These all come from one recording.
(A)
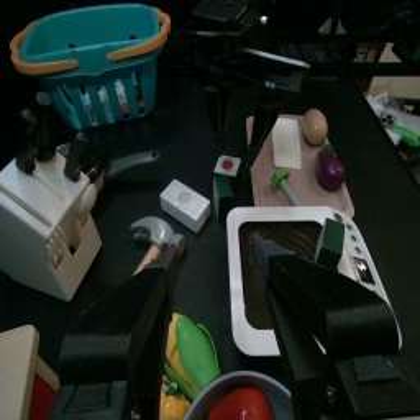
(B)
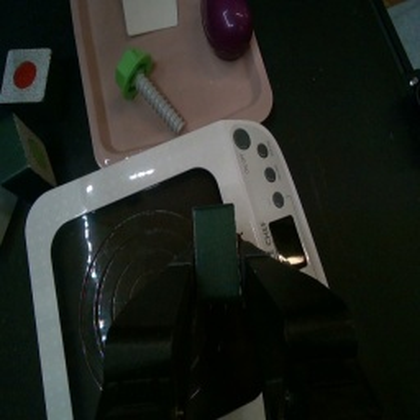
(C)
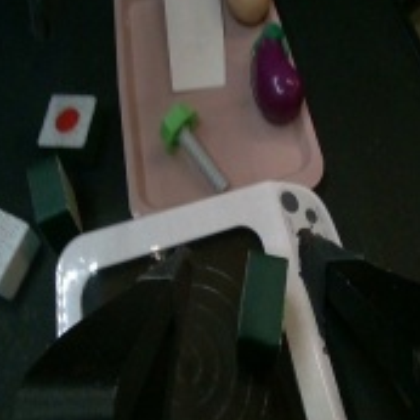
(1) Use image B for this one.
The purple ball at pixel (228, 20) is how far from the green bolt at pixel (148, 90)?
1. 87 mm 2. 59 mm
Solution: 1.
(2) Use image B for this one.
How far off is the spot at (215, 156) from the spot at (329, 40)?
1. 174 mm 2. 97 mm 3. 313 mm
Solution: 1.
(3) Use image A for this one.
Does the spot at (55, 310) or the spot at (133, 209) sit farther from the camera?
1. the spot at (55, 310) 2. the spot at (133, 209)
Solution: 2.
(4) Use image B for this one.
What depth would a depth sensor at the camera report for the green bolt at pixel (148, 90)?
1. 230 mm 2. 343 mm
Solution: 1.
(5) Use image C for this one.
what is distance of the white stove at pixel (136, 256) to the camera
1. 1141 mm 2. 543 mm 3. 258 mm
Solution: 3.
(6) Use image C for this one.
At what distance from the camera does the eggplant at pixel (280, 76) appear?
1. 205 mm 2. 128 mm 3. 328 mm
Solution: 3.
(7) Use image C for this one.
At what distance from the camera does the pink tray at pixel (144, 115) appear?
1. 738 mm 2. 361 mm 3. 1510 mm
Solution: 2.
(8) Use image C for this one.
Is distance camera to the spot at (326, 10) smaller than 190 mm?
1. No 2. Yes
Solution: 1.
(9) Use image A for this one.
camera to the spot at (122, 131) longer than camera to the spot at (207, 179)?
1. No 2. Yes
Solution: 2.
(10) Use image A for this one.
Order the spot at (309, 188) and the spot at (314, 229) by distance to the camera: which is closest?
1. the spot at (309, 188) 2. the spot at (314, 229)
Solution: 2.
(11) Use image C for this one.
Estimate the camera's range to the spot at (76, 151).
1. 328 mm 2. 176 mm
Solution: 1.
